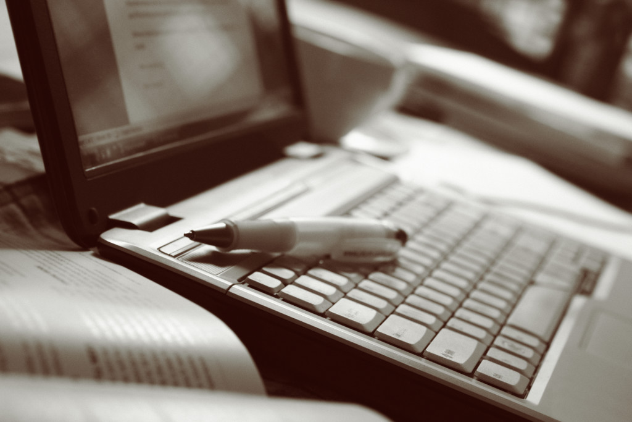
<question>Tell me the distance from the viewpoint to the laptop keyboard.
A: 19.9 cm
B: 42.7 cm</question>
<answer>B: 42.7 cm</answer>
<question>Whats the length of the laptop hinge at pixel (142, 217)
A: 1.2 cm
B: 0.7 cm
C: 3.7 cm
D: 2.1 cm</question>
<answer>C: 3.7 cm</answer>
